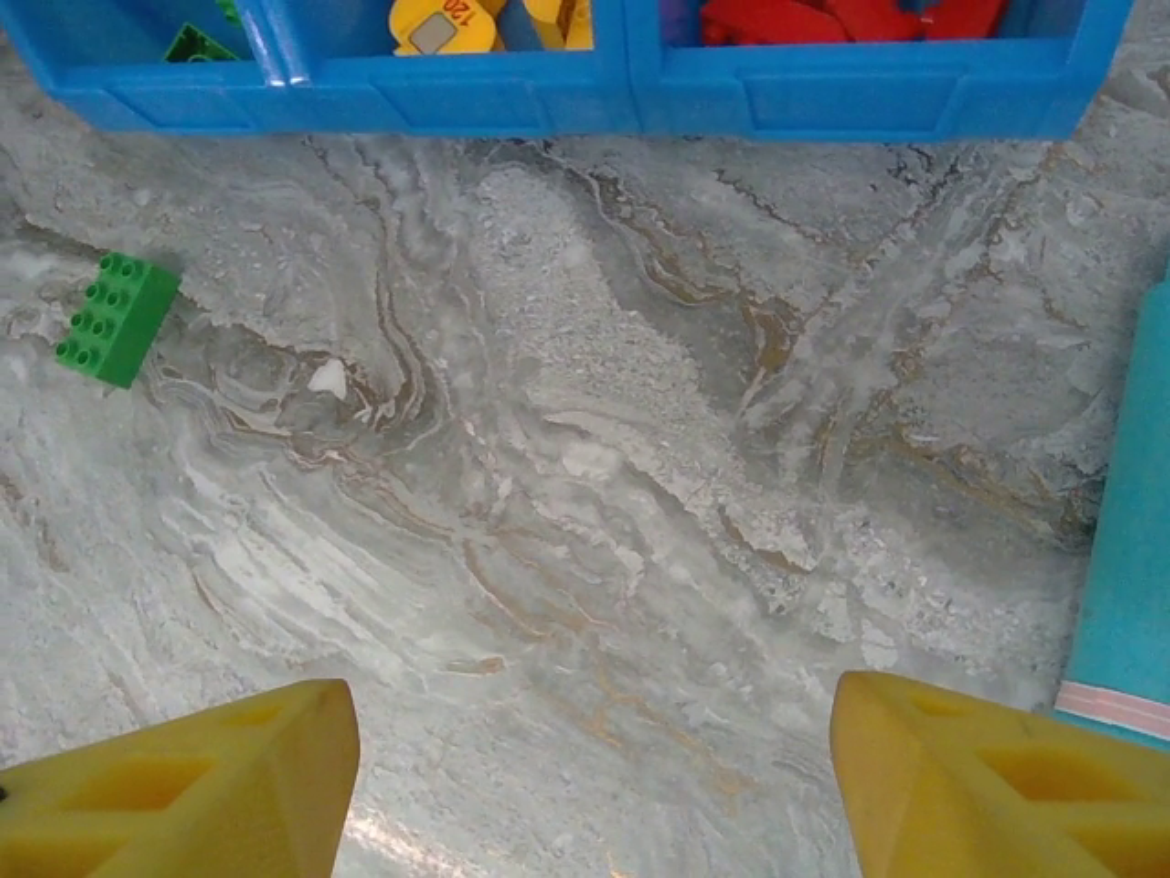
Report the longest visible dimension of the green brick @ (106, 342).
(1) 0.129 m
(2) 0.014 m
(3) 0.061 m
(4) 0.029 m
3
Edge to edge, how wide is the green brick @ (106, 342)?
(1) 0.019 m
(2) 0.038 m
2
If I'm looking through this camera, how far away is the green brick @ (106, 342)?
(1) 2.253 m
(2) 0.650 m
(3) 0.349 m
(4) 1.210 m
3
